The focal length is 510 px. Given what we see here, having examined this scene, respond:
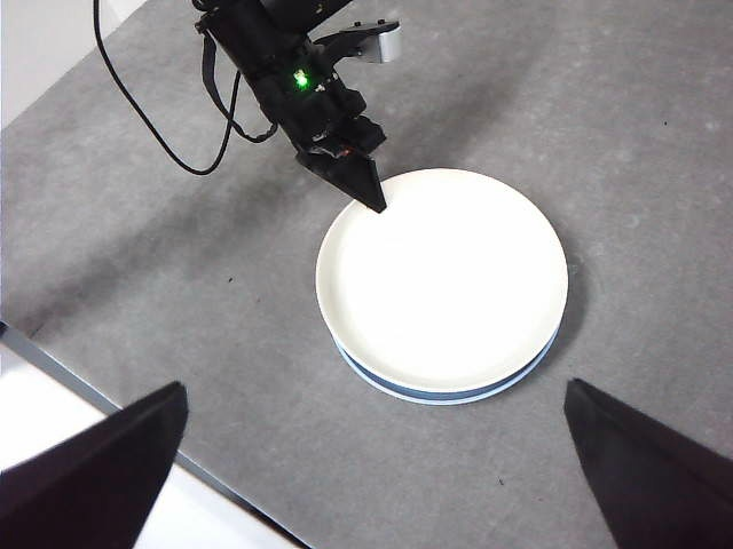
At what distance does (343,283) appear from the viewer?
0.457 m

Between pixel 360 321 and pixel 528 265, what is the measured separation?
0.149 meters

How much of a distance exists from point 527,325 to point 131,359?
366 millimetres

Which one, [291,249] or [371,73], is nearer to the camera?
[291,249]

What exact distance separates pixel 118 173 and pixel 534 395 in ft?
1.774

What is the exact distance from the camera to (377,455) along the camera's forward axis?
404 millimetres

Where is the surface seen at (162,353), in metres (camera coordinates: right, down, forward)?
(-0.202, 0.077, 0.491)

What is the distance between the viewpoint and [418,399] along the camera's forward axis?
0.402 m

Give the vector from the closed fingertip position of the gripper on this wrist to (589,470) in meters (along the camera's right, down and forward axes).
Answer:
(0.045, 0.013, -0.012)

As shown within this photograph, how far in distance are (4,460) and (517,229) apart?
502 mm

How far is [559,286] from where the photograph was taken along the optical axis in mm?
410

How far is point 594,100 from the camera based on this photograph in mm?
542

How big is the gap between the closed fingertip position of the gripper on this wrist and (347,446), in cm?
31.0

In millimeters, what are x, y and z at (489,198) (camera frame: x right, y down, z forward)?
(101, -66, 457)

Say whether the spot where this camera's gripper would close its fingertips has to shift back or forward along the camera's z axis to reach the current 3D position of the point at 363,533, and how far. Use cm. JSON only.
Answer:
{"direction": "forward", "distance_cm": 25.5}

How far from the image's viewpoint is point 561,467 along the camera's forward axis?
0.374 meters

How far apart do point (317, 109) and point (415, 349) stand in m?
0.208

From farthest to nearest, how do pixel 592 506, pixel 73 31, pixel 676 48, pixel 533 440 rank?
pixel 73 31 > pixel 676 48 > pixel 533 440 > pixel 592 506

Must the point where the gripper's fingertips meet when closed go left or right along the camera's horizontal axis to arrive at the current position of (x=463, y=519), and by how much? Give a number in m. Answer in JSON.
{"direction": "right", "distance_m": 0.061}

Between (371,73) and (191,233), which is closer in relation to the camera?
(191,233)

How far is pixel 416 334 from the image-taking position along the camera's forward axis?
0.427 meters

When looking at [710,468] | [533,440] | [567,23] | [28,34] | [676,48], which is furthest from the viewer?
[28,34]

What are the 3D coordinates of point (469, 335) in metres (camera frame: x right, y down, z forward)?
(0.076, 0.051, 0.418)

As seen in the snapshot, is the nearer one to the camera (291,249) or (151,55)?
(291,249)

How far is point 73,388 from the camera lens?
1.626 feet

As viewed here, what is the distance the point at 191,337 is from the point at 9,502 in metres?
0.439

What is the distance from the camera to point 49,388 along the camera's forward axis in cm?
49.7
